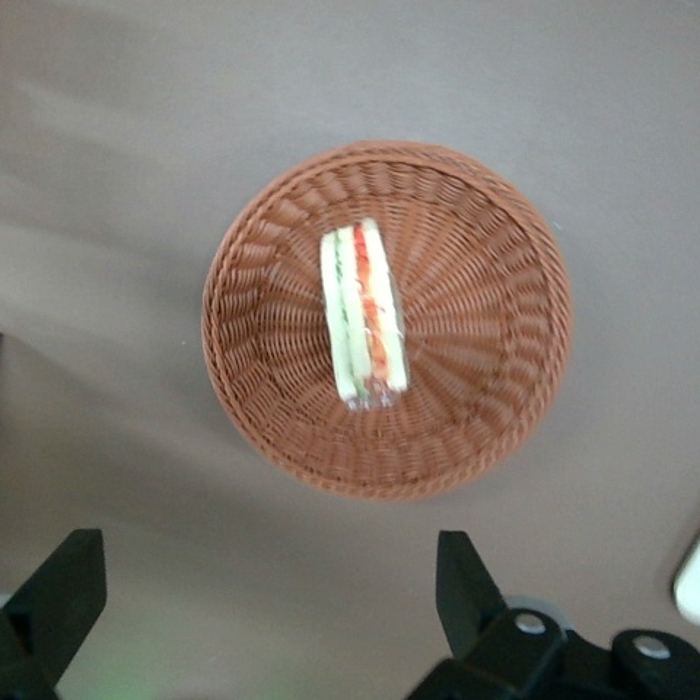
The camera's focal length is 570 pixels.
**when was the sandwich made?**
i can't tell from the photo when it was made.

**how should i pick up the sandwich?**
gently, without squeezing it

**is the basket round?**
yes, it's round.

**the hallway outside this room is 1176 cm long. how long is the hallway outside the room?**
the hallway is 1176 cm long.

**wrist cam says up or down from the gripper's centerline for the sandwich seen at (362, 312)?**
Head up to aim at the sandwich seen at (362, 312).

